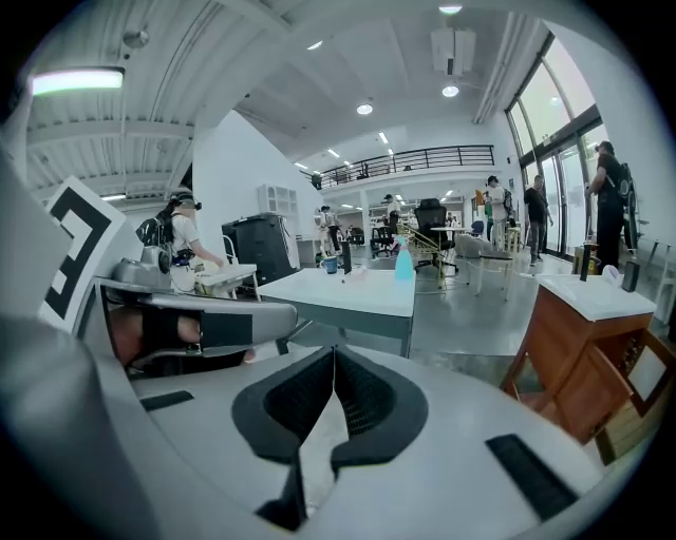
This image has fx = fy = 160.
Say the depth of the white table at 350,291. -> 60 cm.
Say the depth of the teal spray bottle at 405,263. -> 66 cm.
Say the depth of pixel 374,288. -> 61 cm.
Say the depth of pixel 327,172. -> 665 cm.
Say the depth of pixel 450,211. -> 574 cm.
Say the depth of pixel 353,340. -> 77 cm.
